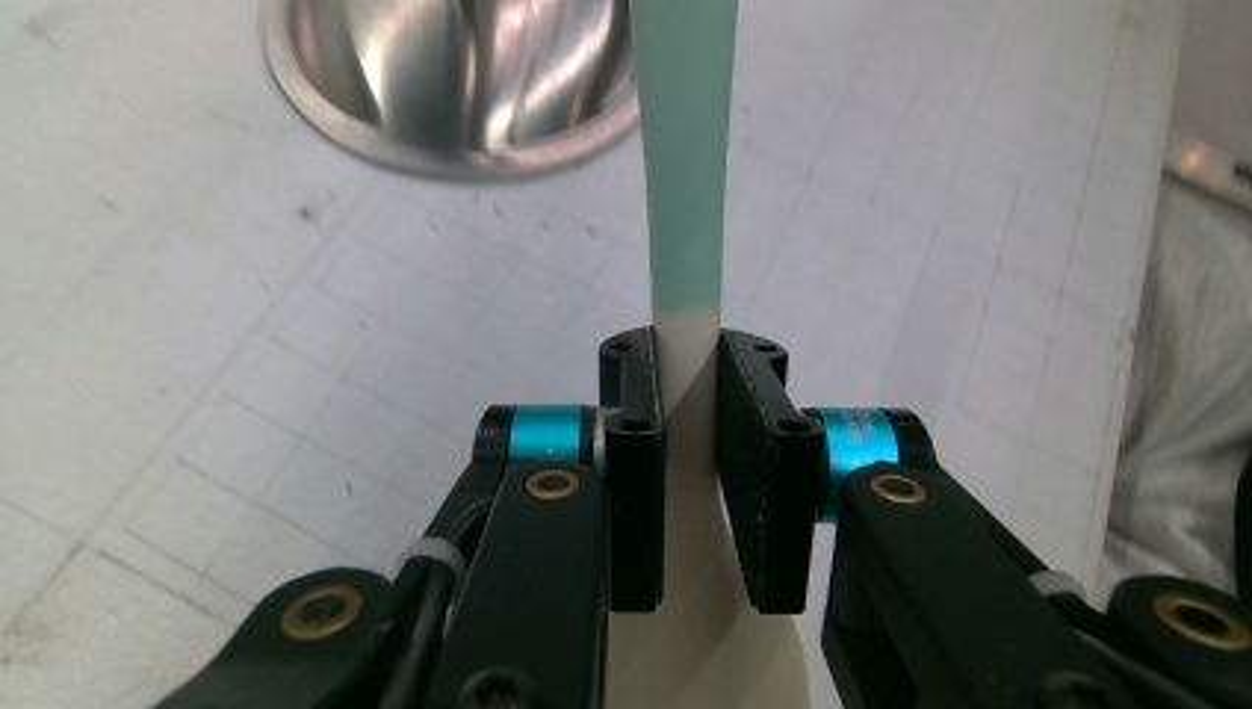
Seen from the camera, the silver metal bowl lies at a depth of 21.5 cm.
